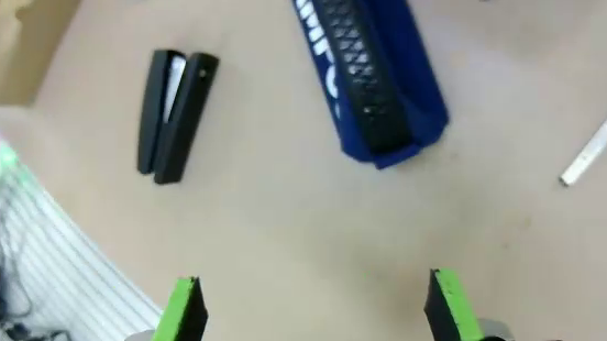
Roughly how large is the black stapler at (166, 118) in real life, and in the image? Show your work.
Physical size ~ 10.6 cm
Edge pixels: (149, 173), (186, 58)
Size in the image = sqrt((186 - 149)**2 + (173 - 58)**2) = 121 px
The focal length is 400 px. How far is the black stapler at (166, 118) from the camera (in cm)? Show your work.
Depth = focal length * physical size / size in the image = 400 * 10.6 / 121 = 35.0 cm
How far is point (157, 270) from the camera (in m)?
0.386
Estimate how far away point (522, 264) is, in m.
0.281
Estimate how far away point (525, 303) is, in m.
0.283
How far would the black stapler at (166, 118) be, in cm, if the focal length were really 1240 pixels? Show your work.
Depth = focal length * physical size / size in the image = 1240 * 10.6 / 121 = 108.6 cm
